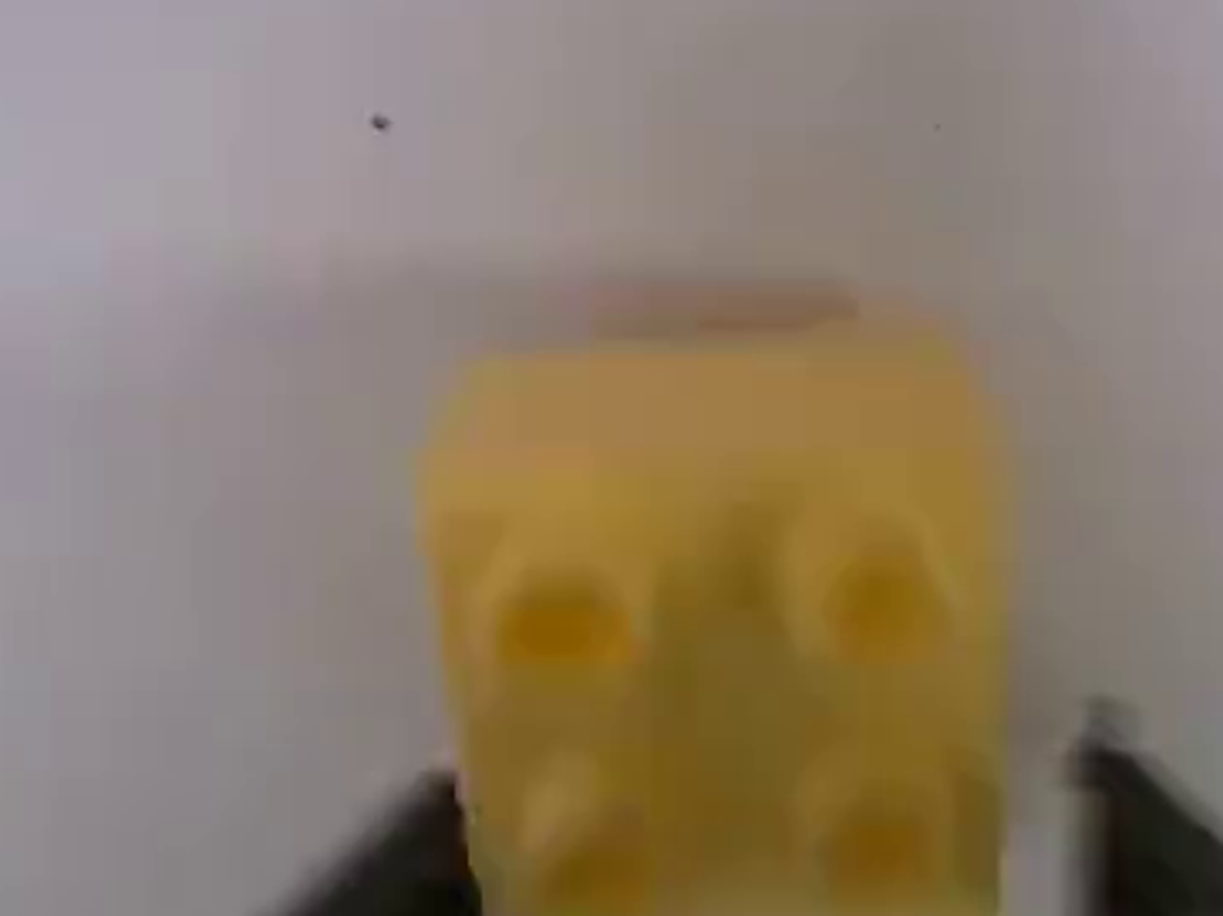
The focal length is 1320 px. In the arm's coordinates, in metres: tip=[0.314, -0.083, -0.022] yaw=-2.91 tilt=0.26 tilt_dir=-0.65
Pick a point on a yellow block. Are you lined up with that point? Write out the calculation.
Yellow block: pixel (722, 644)
Spot straight below the gripper: (787, 830)
Offset right in the image ≈ -0.001 m
Offset up in the image ≈ 0.024 m
Image right, in the arm's axes = (cos(yaw), sin(yaw)) = (cos(-2.91), sin(-2.91)) = (-0.973, -0.230)
Image up, in the arm's axes = (-sin(yaw), cos(yaw)) = (0.230, -0.973)
Move = offset right · image right + offset up · image up = -0.001 · (-0.973, -0.230) + 0.024 · (0.230, -0.973) = (0.006, -0.023) m
New position = tip + move = (0.314, -0.083) + (0.006, -0.023) = (0.320, -0.106) m
Distance to move = √(0.006² + (-0.023)²) = 0.024 m
Lined up (within 0.02 m)? 0.024 ≥ 0.02, so no
